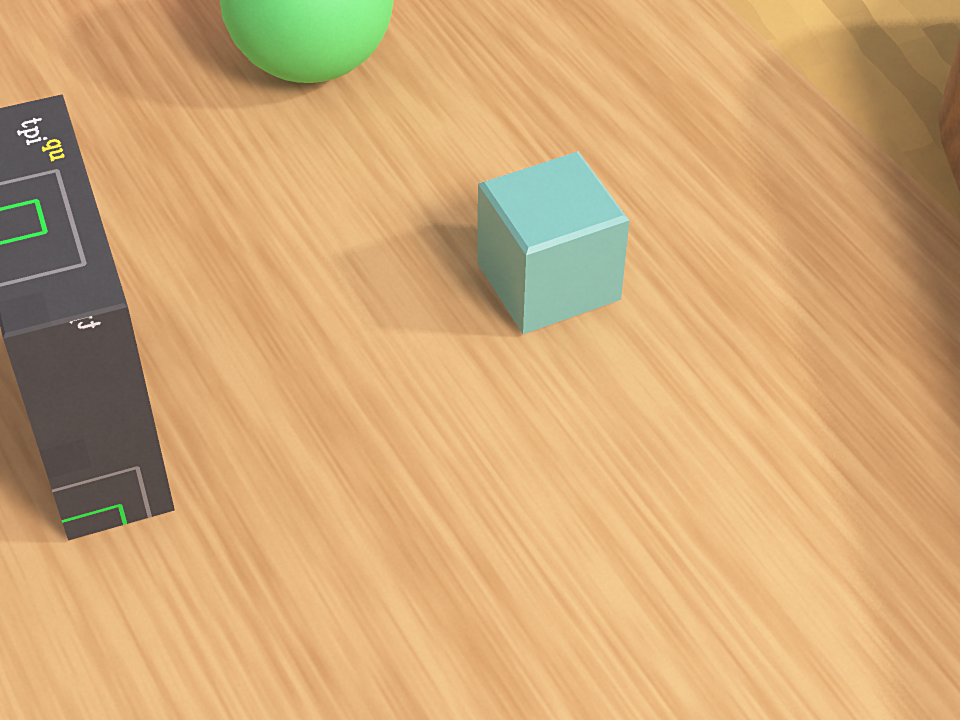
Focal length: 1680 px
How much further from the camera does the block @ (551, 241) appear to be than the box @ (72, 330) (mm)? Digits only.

80

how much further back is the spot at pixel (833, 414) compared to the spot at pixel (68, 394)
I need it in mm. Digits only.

72

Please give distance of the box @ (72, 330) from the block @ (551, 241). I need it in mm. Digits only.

142

